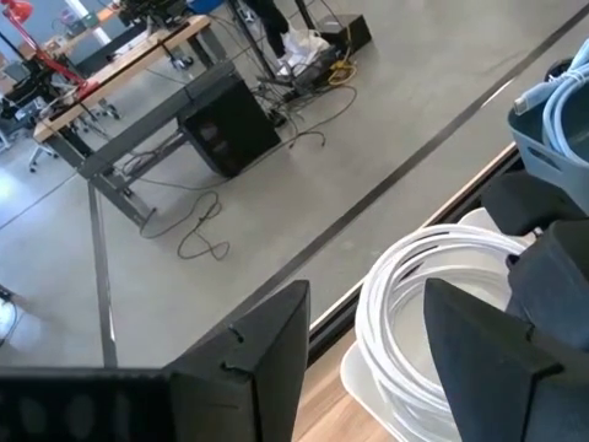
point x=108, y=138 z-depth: 2.84 m
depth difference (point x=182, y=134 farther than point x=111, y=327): 0.61 m
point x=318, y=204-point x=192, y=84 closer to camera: Point x=318, y=204
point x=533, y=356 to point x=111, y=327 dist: 2.42 m
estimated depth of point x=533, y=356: 0.06 m
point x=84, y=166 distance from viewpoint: 2.60 m
